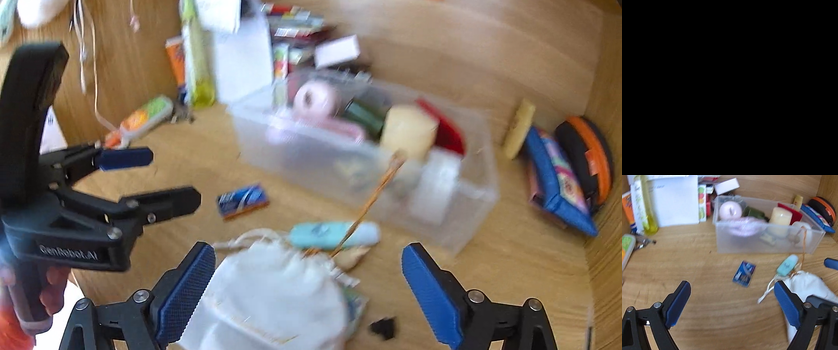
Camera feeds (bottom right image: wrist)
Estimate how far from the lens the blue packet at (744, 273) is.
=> 18.8 centimetres
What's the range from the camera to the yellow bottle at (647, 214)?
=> 21.2 centimetres
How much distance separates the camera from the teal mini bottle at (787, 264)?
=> 19.8 centimetres
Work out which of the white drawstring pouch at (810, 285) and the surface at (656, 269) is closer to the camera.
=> the white drawstring pouch at (810, 285)
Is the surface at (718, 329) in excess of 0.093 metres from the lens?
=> yes
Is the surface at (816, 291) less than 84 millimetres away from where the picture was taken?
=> no
